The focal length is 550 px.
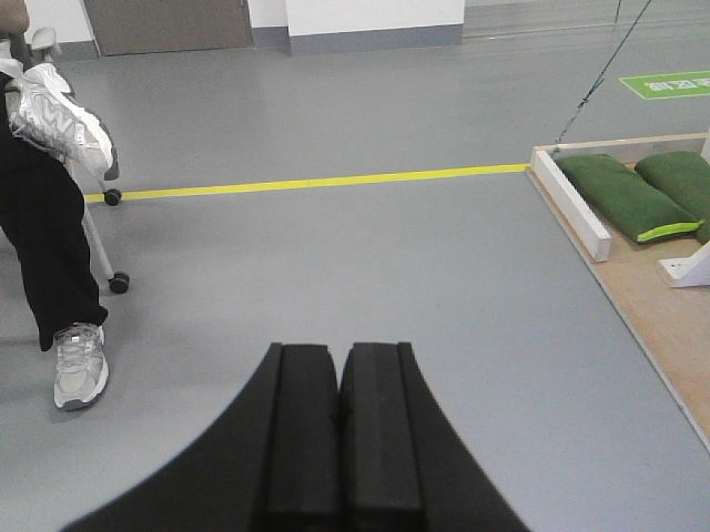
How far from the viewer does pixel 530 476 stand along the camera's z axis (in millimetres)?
1039

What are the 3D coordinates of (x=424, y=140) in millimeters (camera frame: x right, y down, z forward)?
(327, -421, 2207)

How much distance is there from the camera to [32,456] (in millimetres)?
1149

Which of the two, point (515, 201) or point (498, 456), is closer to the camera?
point (498, 456)

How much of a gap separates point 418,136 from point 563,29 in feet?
5.274

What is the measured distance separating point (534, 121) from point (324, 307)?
1.354 meters

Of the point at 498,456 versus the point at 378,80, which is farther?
the point at 378,80

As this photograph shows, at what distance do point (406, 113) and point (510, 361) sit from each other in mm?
1441

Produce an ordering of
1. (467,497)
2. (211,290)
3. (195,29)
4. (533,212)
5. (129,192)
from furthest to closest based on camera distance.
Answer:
(195,29), (129,192), (533,212), (211,290), (467,497)

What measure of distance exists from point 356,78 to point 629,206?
1637mm

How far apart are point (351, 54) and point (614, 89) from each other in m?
1.382

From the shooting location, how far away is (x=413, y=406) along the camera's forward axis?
0.105 m

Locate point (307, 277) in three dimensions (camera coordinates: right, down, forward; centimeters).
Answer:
(-9.8, 9.2, 155.6)

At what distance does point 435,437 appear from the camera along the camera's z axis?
98mm

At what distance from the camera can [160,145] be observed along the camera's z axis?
2.324 meters

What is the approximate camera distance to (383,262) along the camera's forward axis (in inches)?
62.59

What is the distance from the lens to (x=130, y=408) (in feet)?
4.037

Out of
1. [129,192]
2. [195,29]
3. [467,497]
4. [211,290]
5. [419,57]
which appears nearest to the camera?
[467,497]

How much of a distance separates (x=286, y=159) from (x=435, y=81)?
0.989 metres

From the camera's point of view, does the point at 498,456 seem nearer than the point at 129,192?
Yes

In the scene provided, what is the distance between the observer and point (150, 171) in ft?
7.042

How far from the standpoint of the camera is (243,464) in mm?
87

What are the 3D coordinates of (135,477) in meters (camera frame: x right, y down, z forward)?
(-0.409, 0.460, 1.107)
